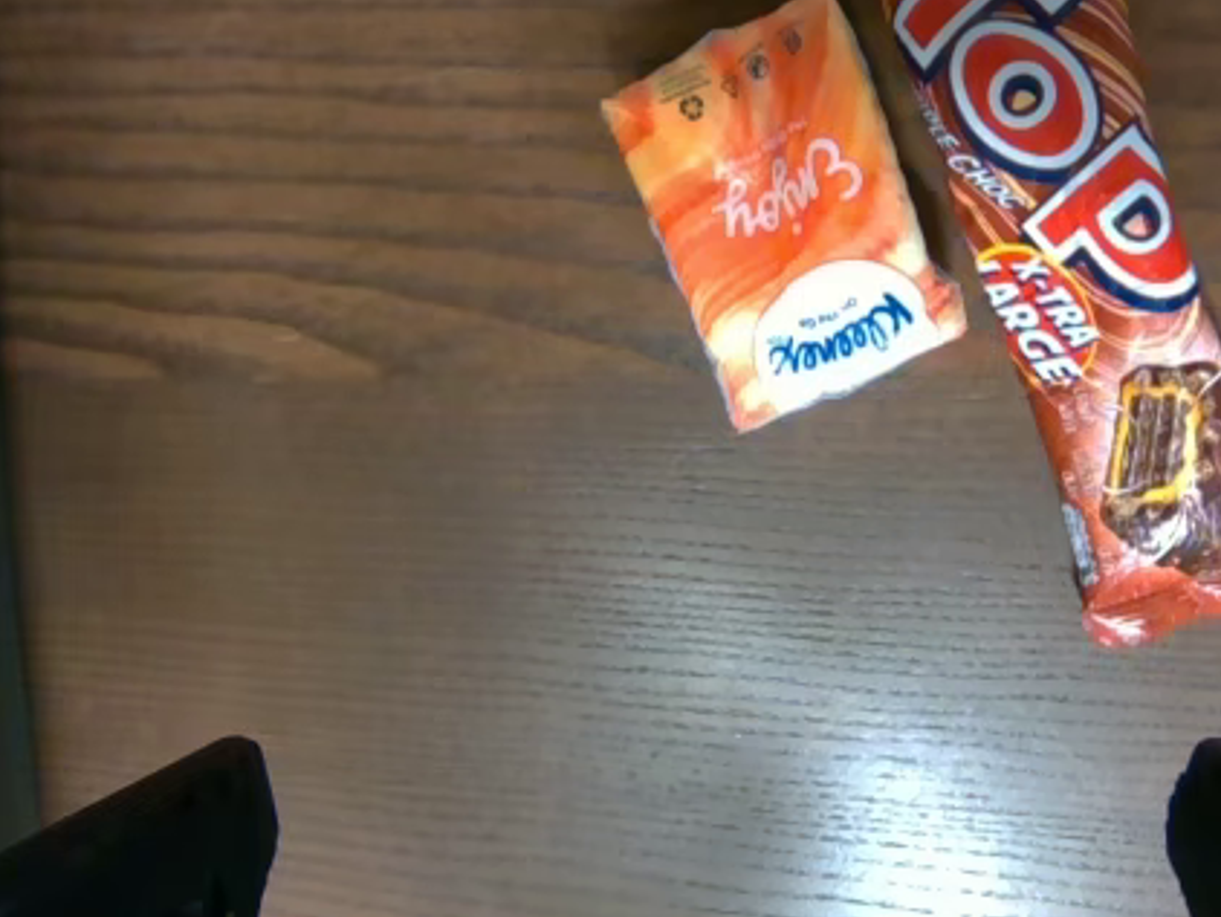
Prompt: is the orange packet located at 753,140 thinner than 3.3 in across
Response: Yes.

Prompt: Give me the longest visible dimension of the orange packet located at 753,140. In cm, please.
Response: It measures roughly 7.5 cm.

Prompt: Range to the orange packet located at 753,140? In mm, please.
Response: Close to 183 mm.

